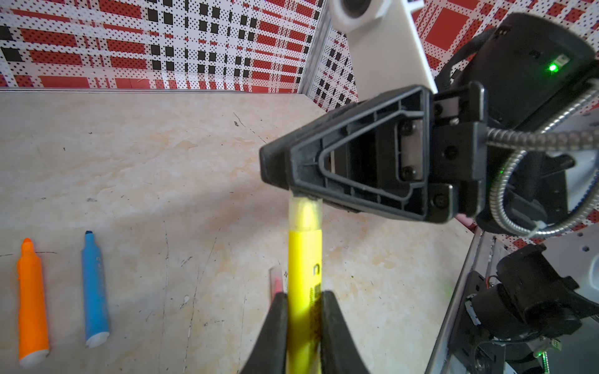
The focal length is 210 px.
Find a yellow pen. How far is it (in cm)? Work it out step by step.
Pixel: (304, 259)
Endpoints: (287, 284), (321, 285)
Apparent size = √((321 - 287)² + (285 - 284)²) = 34 px
Actual size ≈ 1.4 cm
Distance from the camera = focal length · actual size / apparent size = 210 · 1.4 / 34 = 8.6 cm
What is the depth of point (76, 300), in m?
0.207
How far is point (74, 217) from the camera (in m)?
0.258
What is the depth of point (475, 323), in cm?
33.8
